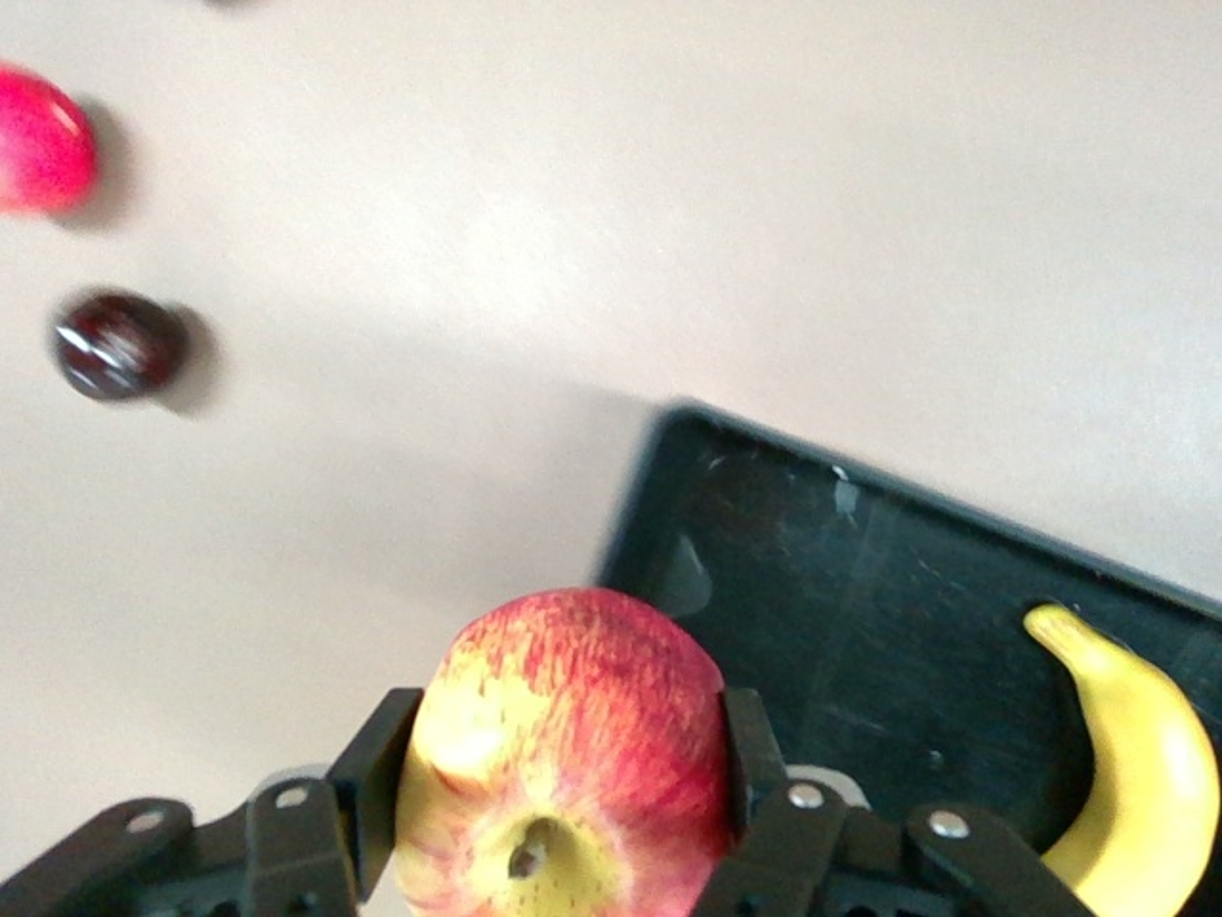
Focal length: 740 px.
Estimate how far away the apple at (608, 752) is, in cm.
13.7
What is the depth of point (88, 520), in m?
0.454
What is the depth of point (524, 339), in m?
0.367
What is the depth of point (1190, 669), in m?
0.305
